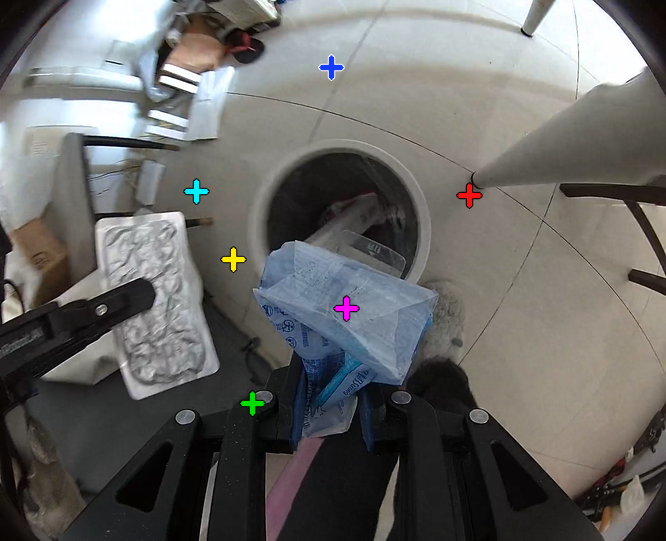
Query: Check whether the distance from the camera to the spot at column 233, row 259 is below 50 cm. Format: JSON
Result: {"answer": false}
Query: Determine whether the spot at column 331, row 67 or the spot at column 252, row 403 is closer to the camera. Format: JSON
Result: {"answer": "spot at column 252, row 403"}
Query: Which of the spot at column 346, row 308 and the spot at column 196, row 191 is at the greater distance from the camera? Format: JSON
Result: {"answer": "spot at column 196, row 191"}
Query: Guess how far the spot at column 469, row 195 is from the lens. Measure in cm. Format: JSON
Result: {"answer_cm": 48.4}
